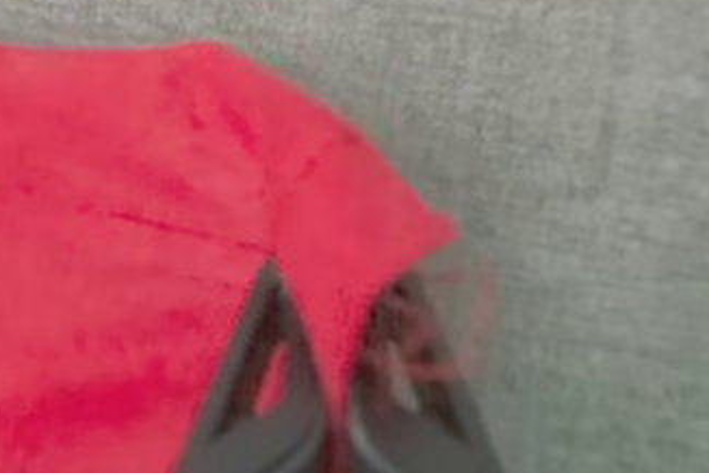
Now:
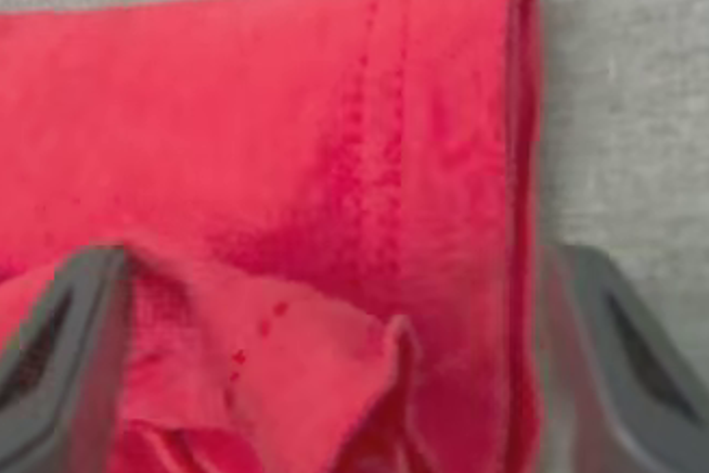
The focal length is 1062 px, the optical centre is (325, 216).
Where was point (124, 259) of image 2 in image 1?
moved
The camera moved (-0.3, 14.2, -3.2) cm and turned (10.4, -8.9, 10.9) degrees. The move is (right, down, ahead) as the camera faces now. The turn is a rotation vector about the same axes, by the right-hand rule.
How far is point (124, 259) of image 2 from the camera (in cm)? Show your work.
Same point in image 1: it moved, so can't triangulate
Depth by eye ≈ 10.2 cm
